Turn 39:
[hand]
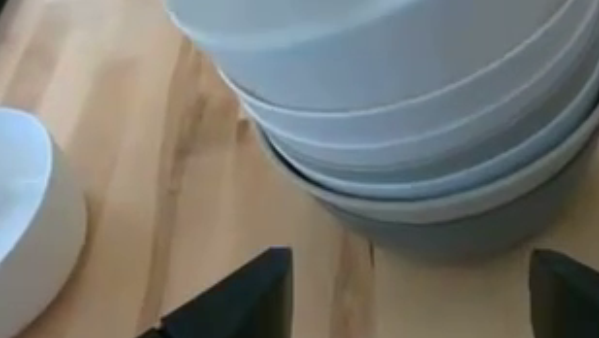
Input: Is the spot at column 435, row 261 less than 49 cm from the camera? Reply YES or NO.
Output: YES.
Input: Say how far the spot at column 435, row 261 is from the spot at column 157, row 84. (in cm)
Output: 26.5 cm.
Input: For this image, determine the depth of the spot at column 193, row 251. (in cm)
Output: 37.3 cm.
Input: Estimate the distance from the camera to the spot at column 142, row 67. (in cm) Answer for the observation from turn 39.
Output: 50.1 cm.
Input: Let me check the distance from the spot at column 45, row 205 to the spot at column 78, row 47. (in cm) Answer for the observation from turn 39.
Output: 24.0 cm.
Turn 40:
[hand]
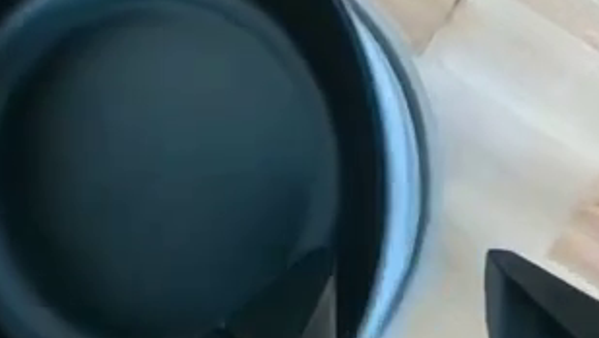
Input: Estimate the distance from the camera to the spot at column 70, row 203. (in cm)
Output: 22.0 cm.
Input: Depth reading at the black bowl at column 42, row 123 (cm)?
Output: 22.0 cm.
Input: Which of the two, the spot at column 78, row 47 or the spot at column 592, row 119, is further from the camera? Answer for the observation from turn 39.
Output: The spot at column 78, row 47.
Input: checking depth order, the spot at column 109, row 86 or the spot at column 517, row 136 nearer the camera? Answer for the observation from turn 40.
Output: The spot at column 109, row 86.
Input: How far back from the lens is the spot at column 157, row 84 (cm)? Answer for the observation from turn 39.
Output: 48.0 cm.
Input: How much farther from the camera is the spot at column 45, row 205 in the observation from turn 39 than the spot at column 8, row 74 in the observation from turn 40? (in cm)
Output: 13.3 cm.
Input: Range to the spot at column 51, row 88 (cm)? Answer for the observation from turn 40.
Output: 21.9 cm.
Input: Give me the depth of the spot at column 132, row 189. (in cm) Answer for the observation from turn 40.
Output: 21.6 cm.
